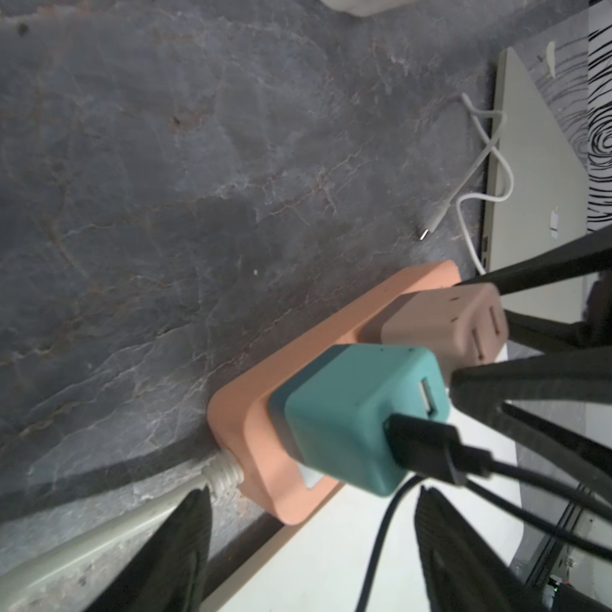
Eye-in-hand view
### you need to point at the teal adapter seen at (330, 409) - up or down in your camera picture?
Up

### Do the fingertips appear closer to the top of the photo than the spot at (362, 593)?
Yes

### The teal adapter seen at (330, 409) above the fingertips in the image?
Yes

